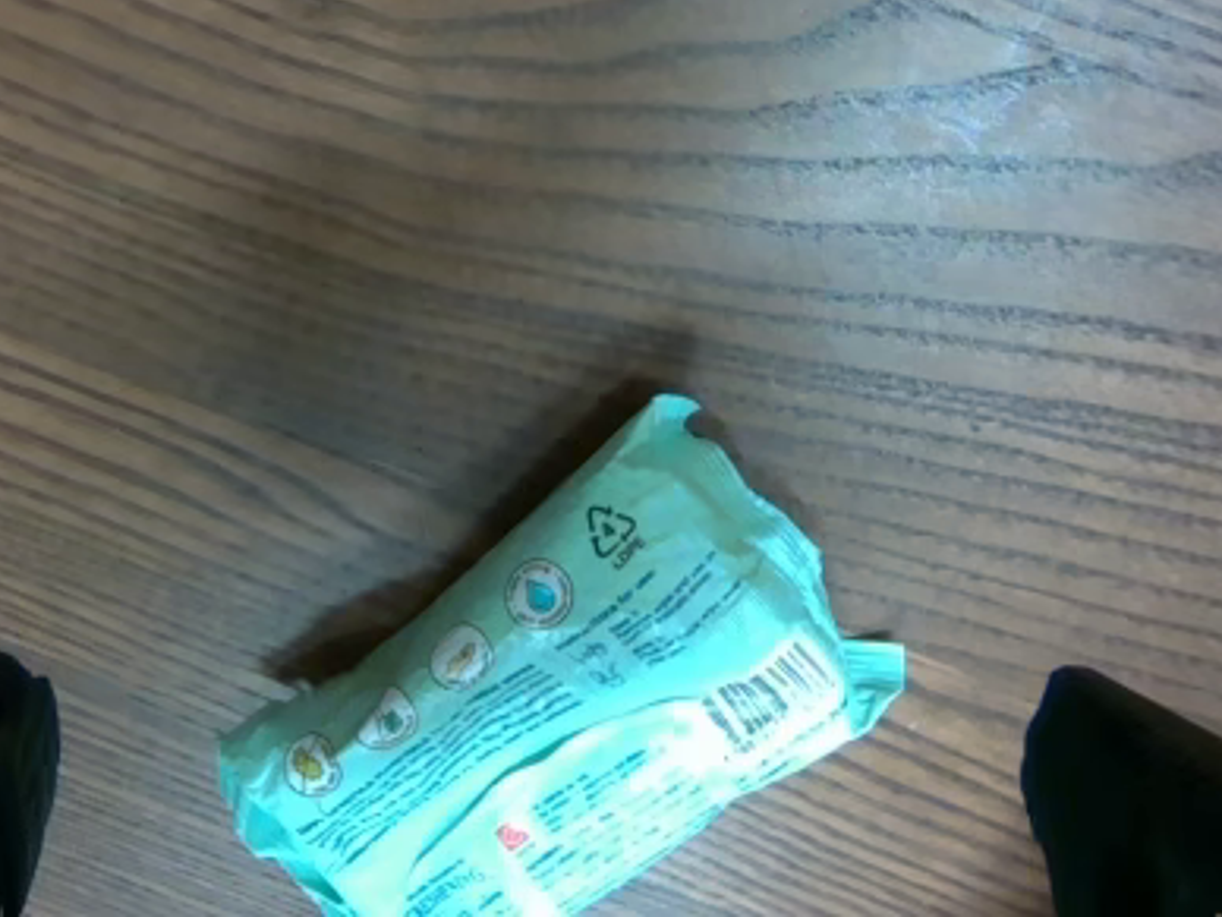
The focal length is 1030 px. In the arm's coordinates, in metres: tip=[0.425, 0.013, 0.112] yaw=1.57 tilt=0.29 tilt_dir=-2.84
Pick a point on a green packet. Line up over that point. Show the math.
Green packet: pixel (571, 650)
Where the gripper would land: (576, 414)
Offset right in the image: about 0.001 m
Offset up in the image: about -0.039 m
Image right, in the arm's axes = (cos(yaw), sin(yaw)) = (cos(1.57), sin(1.57)) = (0.001, 1.000)
Image up, in the arm's axes = (-sin(yaw), cos(yaw)) = (-1.000, 0.001)
Move = offset right * image right + offset up * image up = 0.001 * (0.001, 1.000) + (-0.039) * (-1.000, 0.001) = (0.039, 0.001) m
Target = tip + move = (0.425, 0.013) + (0.039, 0.001) = (0.464, 0.014) m
Length of the move = sqrt(0.039^2 + 0.001^2) = 0.039 m
Lined up already (within 0.02 m)? 0.039 >= 0.02, so no
